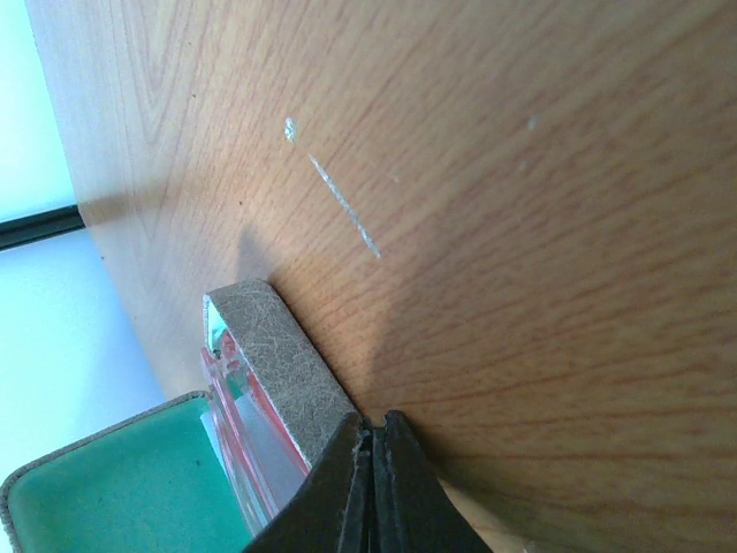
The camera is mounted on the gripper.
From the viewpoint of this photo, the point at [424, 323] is 3 inches away.
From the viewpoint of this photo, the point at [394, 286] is 3 inches away.
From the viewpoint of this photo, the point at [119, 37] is 6 inches away.
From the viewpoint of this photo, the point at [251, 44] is 3 inches away.
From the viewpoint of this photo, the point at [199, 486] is 5 inches away.
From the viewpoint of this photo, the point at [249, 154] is 4 inches away.
